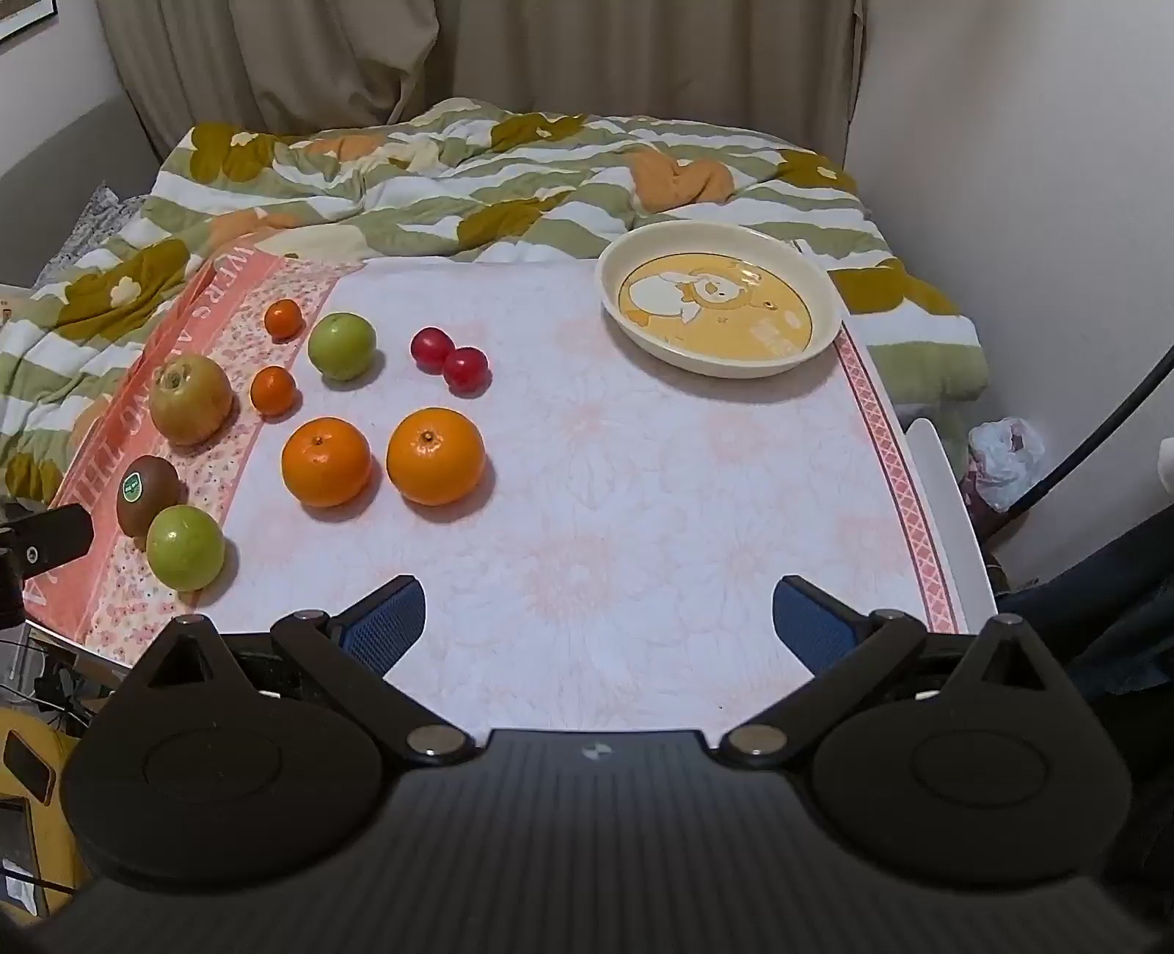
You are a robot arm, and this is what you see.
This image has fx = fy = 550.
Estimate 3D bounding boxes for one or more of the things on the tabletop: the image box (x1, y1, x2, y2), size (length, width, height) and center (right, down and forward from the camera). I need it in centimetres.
1. green fruit: [146, 505, 225, 592], [4.6, 4.5, 4.8], [-24.5, 5.3, 27.4] cm
2. orange fruit: [281, 417, 371, 508], [5.2, 4.8, 4.4], [-15.7, -0.1, 31.3] cm
3. orange fruit: [386, 407, 486, 506], [5.1, 5.0, 4.6], [-8.7, -0.4, 31.4] cm
4. red grape: [442, 347, 489, 393], [2.9, 2.2, 2.4], [-8.3, -7.1, 37.3] cm

